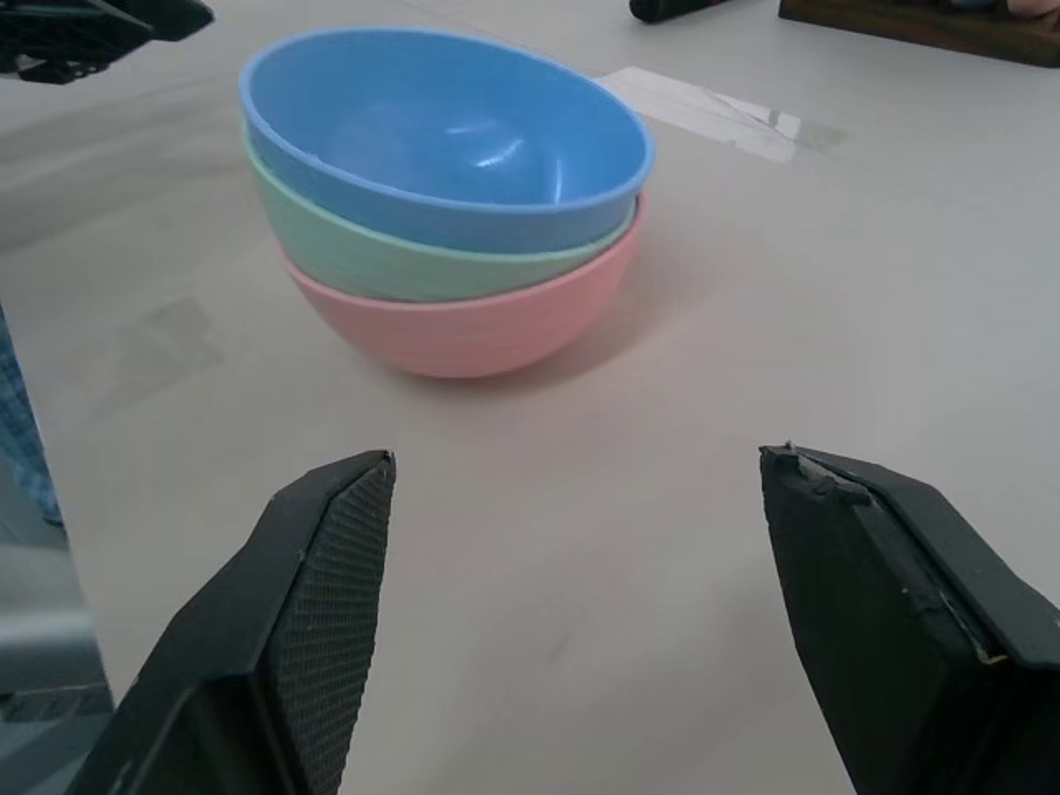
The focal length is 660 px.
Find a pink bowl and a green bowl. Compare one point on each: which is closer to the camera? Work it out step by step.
Pink bowl: pixel (472, 340), depth ≈ 20.2 cm
Green bowl: pixel (423, 257), depth ≈ 17.9 cm
Comparison: 17.9 < 20.2
Closer to the camera: green bowl
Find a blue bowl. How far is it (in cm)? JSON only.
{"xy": [439, 133], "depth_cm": 26.3}
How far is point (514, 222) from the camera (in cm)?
17.6
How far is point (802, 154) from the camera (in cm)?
36.7
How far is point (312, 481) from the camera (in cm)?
8.3
